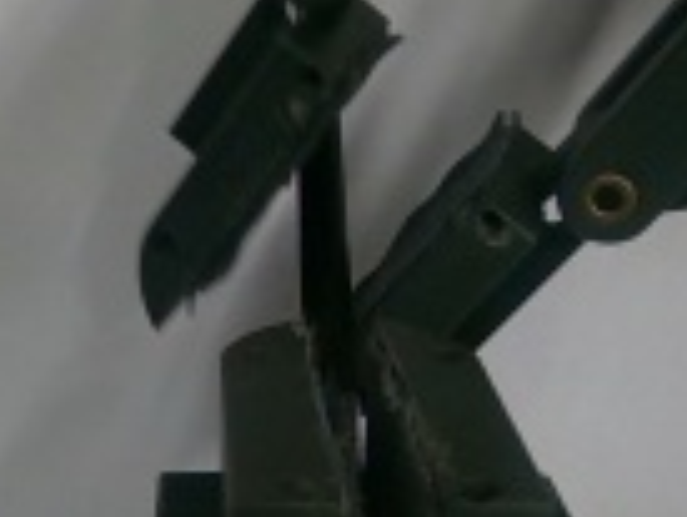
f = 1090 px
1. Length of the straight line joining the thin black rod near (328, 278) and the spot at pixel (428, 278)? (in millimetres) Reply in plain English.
Measured point to point, the thin black rod near (328, 278) and the spot at pixel (428, 278) are 15 millimetres apart.
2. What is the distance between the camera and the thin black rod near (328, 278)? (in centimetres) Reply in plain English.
The z-distance from the camera to the thin black rod near (328, 278) is 11.3 centimetres.
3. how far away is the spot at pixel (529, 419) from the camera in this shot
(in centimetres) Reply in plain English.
Relative to the camera, the spot at pixel (529, 419) sits at a depth of 15.9 centimetres.
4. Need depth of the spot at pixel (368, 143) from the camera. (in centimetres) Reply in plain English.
From the viewpoint of this photo, the spot at pixel (368, 143) is 17.0 centimetres away.
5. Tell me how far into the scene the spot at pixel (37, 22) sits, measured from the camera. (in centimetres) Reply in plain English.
The spot at pixel (37, 22) has a depth from the camera of 16.8 centimetres.
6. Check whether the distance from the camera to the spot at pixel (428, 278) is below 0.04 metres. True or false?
False
